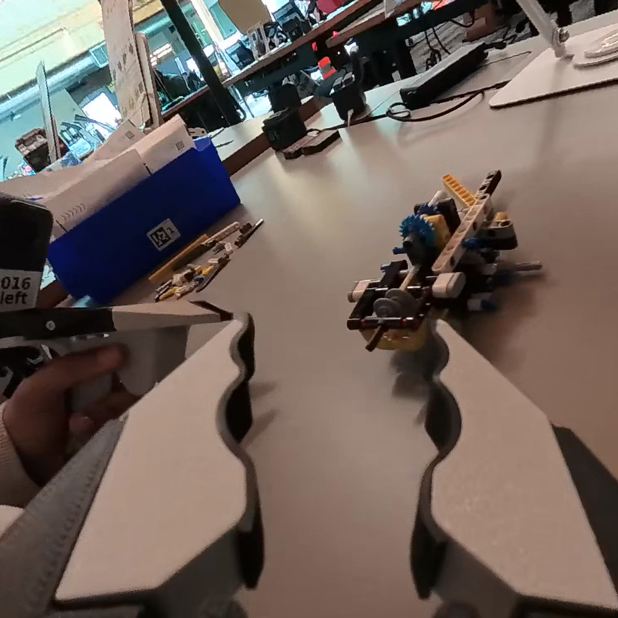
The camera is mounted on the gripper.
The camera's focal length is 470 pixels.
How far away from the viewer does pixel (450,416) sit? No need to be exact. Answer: Estimated at 10cm.
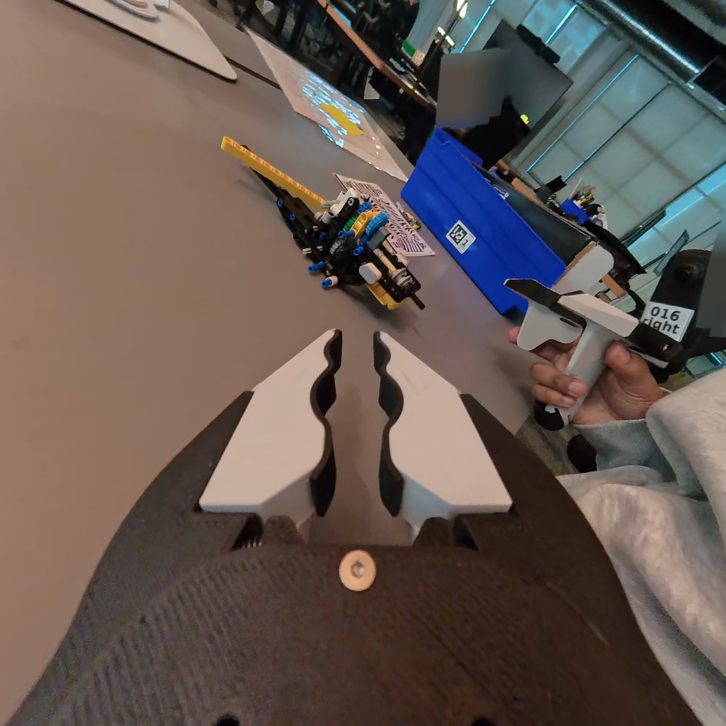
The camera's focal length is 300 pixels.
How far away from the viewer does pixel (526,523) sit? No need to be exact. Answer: Estimated at 6cm.
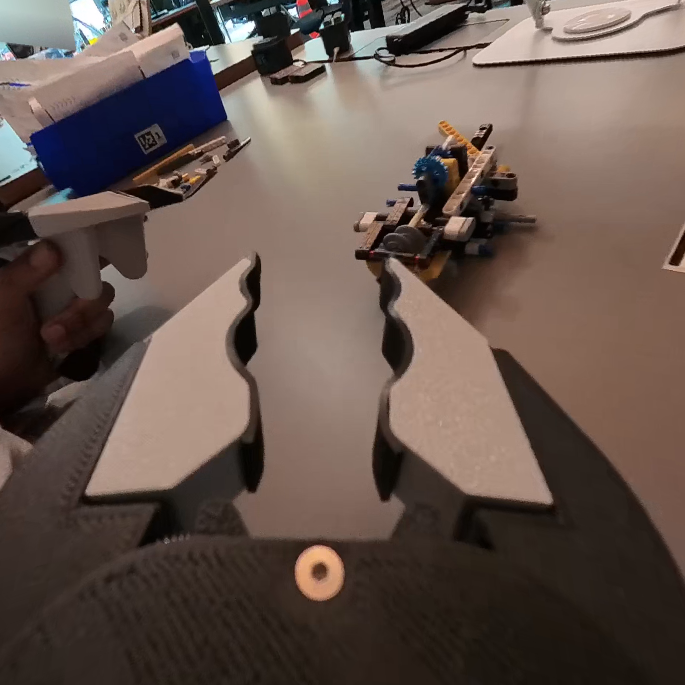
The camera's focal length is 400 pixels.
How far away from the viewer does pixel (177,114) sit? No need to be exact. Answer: Estimated at 57cm.
